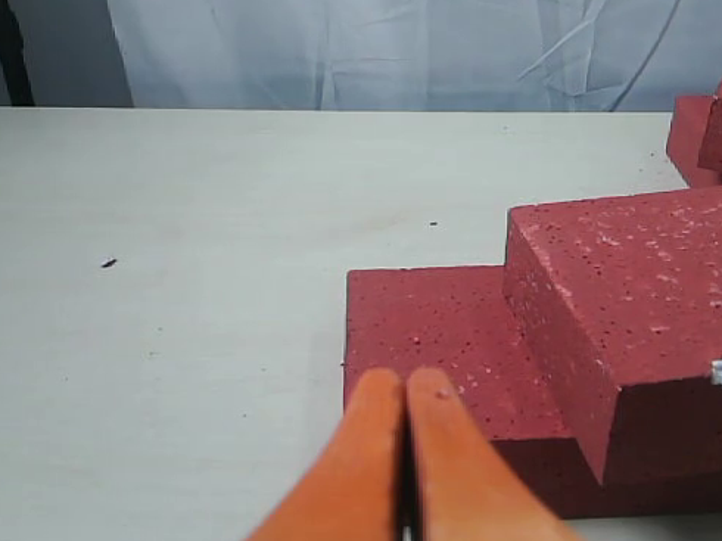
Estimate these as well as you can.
Of the point at (706, 70) and the point at (9, 351), the one farther from the camera is the point at (706, 70).
The camera is separated from the point at (369, 311) by 35 centimetres.
Seen from the camera, the point at (215, 354) lies further off than the point at (551, 313) by about 12 centimetres.
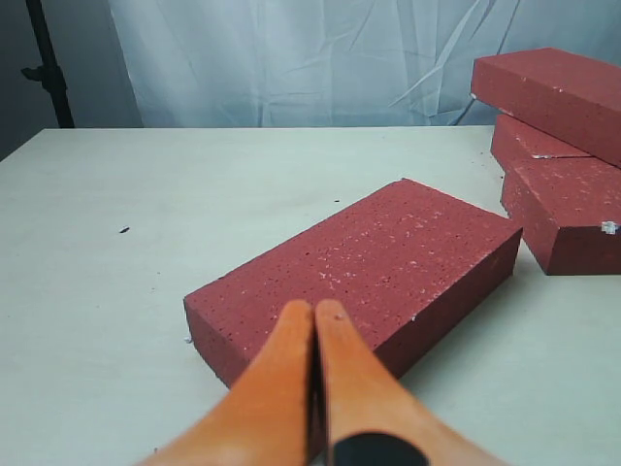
Of the point at (297, 365) and the point at (566, 257), the one farther from the camera is the point at (566, 257).
The camera is separated from the point at (599, 184) by 43 centimetres.
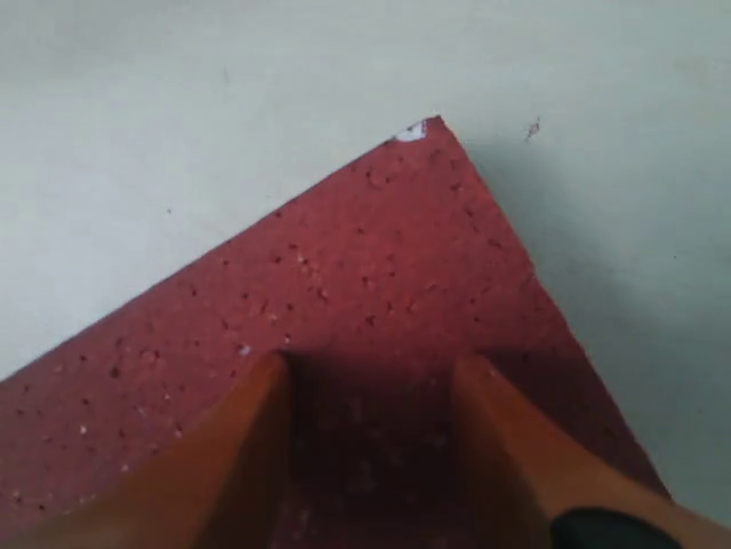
The camera is separated from the point at (716, 53) by 18 centimetres.
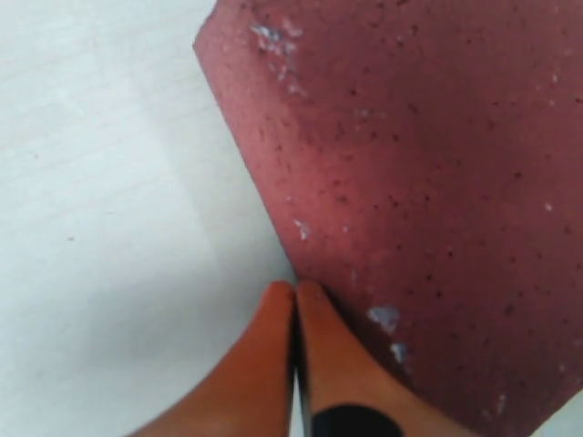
The camera is separated from the point at (362, 317) by 10 centimetres.
